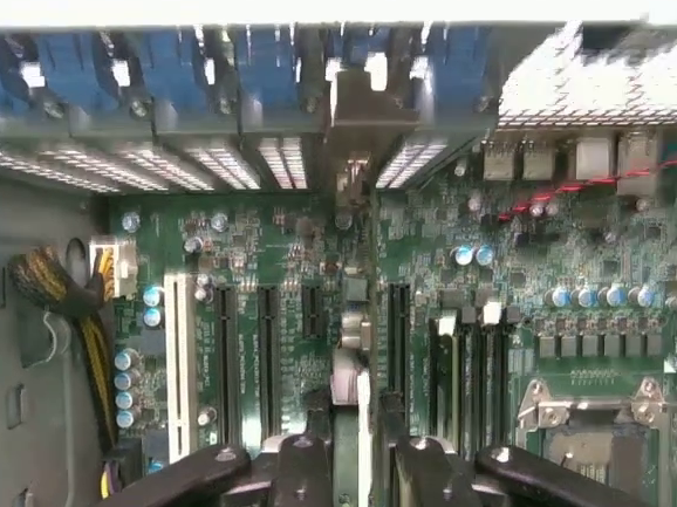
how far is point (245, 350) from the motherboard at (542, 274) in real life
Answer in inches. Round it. 6 inches
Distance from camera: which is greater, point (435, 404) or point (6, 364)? point (435, 404)
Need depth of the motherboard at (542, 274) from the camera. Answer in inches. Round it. 9 inches
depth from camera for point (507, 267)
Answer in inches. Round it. 9 inches
